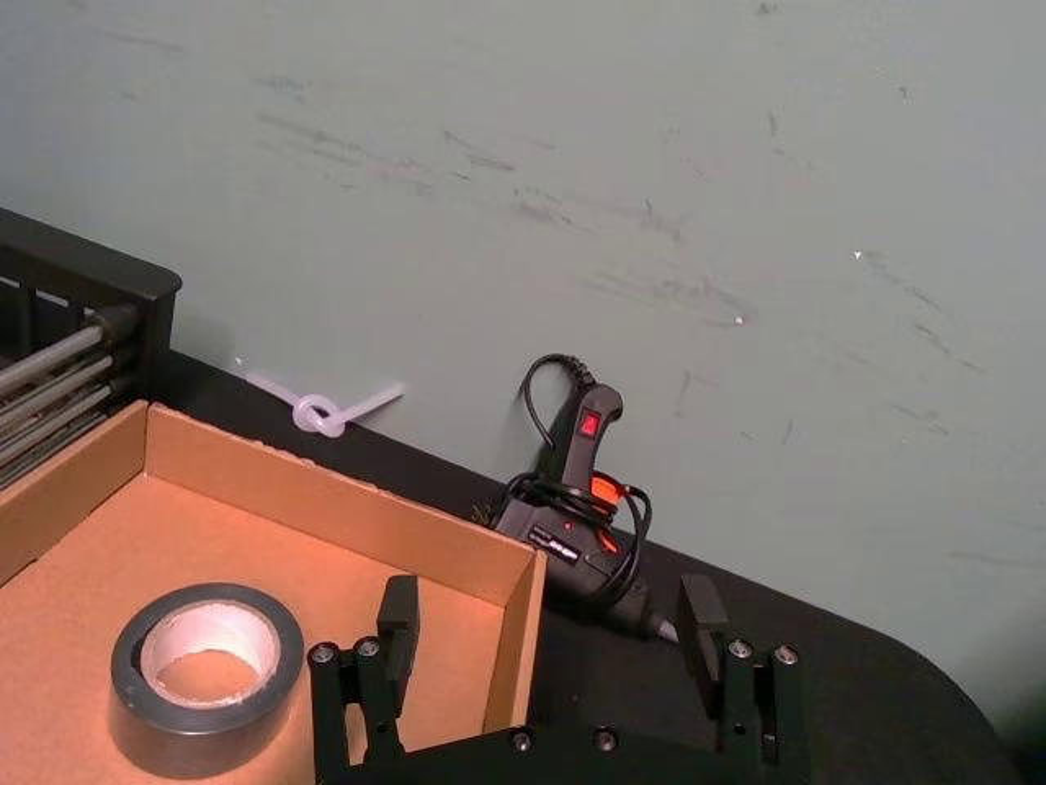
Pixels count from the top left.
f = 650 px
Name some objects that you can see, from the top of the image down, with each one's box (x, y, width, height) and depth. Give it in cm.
- black rack with metal rods: [0, 209, 181, 280], 26.2 cm
- black glue gun: [492, 355, 185, 288], 32.0 cm
- cardboard box: [0, 402, 546, 381], 29.8 cm
- gray duct tape roll: [110, 584, 194, 194], 19.3 cm

